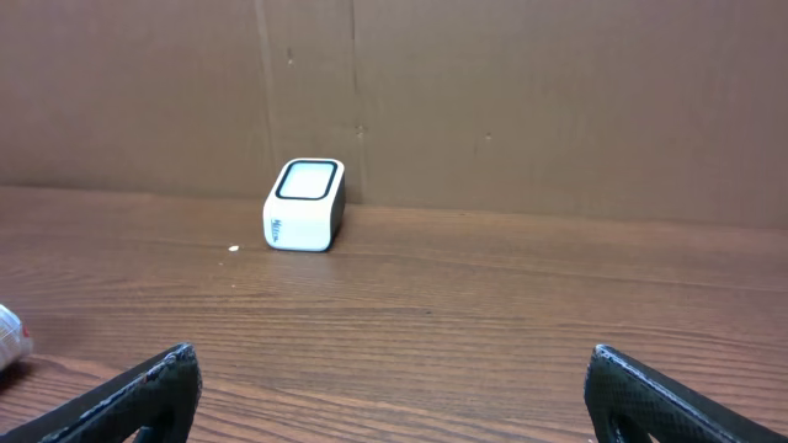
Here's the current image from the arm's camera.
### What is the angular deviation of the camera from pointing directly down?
About 65°

